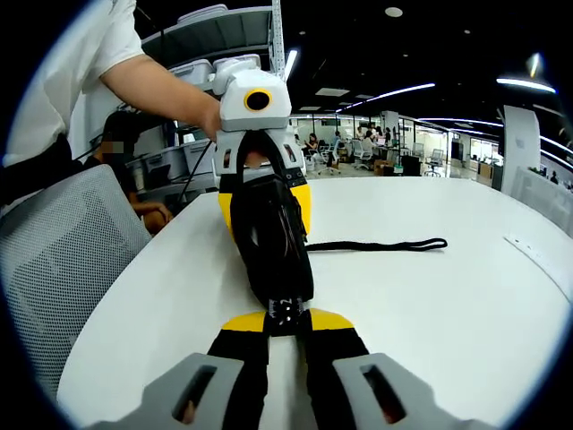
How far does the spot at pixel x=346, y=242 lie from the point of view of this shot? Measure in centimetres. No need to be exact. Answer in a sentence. The spot at pixel x=346, y=242 sits about 20 cm away.
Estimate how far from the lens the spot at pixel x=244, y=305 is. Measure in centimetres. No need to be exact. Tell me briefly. About 14 cm.
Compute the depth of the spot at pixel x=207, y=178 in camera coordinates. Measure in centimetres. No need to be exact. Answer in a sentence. The camera is 101 cm from the spot at pixel x=207, y=178.
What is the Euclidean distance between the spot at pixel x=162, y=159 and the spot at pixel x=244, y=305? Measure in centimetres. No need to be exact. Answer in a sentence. My estimate is 137 cm.
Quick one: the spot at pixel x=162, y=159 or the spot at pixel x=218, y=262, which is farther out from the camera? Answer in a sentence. The spot at pixel x=162, y=159 is further away.
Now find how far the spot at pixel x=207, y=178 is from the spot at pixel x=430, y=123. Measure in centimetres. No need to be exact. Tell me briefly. Around 701 cm.
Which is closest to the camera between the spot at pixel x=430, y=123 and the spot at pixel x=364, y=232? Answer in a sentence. It looks like the spot at pixel x=364, y=232 is nearer.
